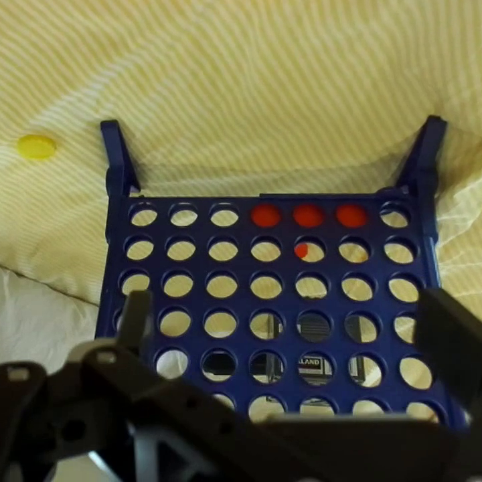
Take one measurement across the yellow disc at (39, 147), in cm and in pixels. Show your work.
Physical span ≈ 3.7 cm
Edge pixels: (15, 147), (57, 147)
Span in the image = 57 − 15 = 42 px
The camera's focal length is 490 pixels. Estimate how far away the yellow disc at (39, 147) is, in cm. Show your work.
Distance from the camera = focal length × physical span / span in the image = 490 × 3.7 / 42 = 43.2 cm
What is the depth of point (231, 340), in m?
0.363
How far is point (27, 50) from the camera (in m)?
0.348
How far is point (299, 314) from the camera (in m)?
0.368
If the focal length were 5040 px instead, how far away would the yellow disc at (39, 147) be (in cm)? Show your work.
Distance from the camera = focal length × physical span / span in the image = 5040 × 3.7 / 42 = 444.0 cm
